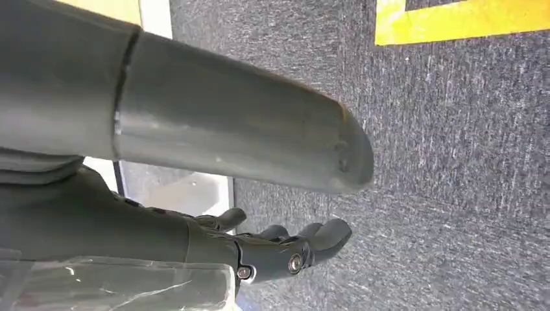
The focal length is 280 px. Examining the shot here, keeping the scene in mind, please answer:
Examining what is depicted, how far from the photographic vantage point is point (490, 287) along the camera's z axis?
0.543 meters

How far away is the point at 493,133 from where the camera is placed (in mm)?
486

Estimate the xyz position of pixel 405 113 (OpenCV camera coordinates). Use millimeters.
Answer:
(276, -95, 595)

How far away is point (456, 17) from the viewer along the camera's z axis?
0.491 meters

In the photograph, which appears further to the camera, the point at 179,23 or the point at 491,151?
the point at 179,23

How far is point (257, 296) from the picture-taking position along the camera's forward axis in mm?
1257

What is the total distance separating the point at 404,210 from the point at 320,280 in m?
0.420

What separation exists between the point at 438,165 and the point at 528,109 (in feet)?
0.559

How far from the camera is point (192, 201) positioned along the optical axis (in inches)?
47.27

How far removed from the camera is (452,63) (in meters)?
0.510

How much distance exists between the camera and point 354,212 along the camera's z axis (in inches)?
29.89

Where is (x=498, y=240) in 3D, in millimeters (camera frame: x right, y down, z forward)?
(414, 154, 516)

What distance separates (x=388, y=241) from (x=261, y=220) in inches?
21.09

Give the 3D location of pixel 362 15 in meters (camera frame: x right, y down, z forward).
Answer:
(0.193, -0.315, 0.619)

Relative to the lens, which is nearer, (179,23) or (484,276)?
(484,276)

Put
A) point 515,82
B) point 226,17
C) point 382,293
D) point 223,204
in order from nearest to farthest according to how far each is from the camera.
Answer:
point 515,82
point 382,293
point 226,17
point 223,204

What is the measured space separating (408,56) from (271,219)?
0.727m

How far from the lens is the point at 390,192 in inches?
26.09

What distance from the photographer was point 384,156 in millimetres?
655

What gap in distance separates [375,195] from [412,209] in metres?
0.091

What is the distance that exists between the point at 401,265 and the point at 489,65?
0.474m

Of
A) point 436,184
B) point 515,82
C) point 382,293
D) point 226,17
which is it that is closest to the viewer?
point 515,82

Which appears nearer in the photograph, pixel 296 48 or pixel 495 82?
pixel 495 82
